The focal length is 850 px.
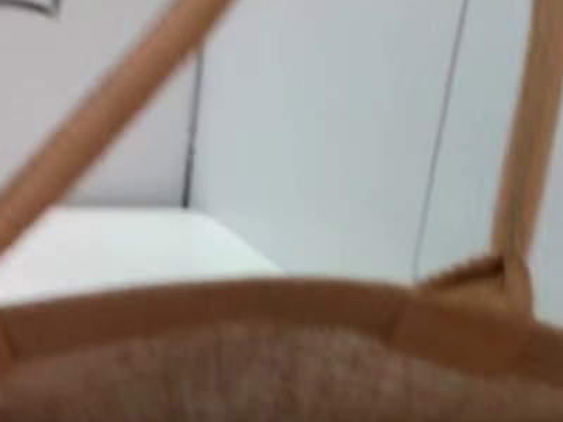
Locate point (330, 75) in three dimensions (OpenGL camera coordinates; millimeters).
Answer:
(39, 109, -690)

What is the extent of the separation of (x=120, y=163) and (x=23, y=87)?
12.9cm

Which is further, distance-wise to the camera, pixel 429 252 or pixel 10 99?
pixel 10 99

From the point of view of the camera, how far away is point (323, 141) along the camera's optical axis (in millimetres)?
707

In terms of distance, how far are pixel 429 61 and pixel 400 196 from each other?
0.10 metres

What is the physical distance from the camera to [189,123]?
0.95 meters

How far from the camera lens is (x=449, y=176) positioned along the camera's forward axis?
0.56 metres

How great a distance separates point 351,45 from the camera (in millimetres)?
661

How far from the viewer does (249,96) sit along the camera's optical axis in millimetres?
823

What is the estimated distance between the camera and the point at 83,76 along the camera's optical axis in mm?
884

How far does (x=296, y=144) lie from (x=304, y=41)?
0.287 ft

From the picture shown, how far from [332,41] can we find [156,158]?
0.33 meters

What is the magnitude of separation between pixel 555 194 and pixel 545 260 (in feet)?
0.13

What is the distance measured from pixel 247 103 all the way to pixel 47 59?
0.21 meters

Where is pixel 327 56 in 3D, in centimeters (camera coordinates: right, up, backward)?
(3.7, 12.4, -69.3)

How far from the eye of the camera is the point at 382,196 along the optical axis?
63.3cm

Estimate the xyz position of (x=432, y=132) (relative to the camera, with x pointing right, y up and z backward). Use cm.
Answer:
(10.1, 5.2, -57.3)

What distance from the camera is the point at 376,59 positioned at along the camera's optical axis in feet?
2.06

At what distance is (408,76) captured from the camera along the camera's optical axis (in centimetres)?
59.4
